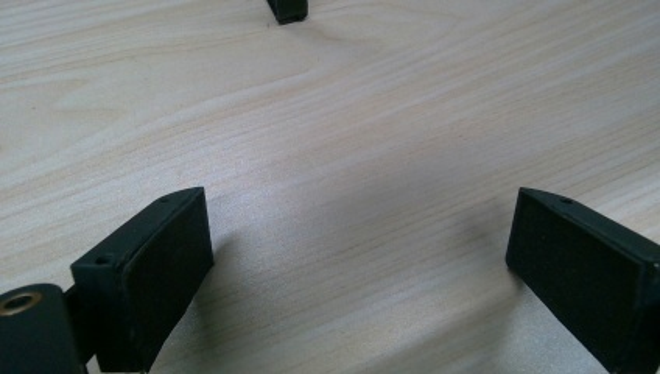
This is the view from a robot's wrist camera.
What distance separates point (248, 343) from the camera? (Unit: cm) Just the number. 10.5
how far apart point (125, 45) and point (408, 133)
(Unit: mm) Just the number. 142
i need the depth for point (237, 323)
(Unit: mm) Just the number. 107
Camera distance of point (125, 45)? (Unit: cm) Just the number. 16.4
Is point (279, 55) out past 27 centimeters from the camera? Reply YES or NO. NO
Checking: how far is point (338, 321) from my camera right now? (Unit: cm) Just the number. 10.8
